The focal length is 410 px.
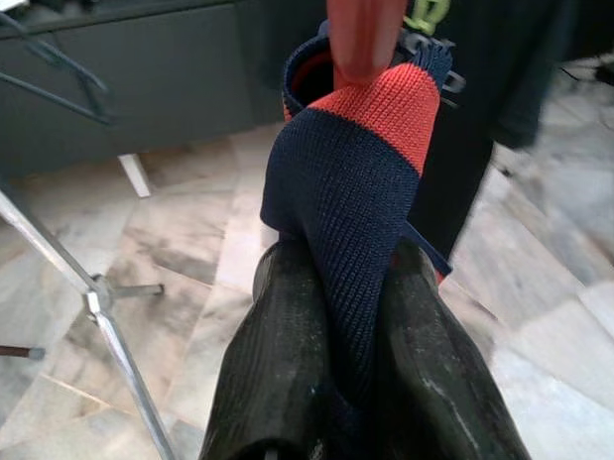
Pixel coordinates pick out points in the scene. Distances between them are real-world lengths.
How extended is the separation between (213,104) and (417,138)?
1024 millimetres

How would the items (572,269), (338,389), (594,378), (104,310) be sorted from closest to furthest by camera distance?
(338,389) < (104,310) < (594,378) < (572,269)

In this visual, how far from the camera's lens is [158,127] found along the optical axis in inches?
40.33

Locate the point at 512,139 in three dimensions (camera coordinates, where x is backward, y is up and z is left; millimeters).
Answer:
(-504, 116, -262)

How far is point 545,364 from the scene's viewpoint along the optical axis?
828 mm

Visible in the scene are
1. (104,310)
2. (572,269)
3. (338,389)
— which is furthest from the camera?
(572,269)

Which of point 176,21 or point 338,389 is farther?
point 176,21

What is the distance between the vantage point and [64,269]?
23.15 inches

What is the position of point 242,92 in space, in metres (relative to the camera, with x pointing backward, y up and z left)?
(-1.010, 0.349, 0.164)

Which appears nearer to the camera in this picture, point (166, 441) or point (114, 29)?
point (166, 441)

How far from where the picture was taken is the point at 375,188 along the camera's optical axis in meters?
0.066

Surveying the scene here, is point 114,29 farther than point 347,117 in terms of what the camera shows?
Yes

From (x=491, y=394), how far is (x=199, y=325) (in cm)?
95.4

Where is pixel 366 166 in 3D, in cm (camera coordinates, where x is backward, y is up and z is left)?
(-6.6, 1.1, -1.0)

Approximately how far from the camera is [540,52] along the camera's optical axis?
0.433 metres

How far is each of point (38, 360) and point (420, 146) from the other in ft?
3.629

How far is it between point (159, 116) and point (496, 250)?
929mm

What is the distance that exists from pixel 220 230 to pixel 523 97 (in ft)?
2.822

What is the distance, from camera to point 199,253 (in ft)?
3.591

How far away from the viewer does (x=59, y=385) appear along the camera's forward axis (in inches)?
34.34

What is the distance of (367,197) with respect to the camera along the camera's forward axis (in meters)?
0.066

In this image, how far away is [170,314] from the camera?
970mm

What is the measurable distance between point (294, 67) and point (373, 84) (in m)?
0.033
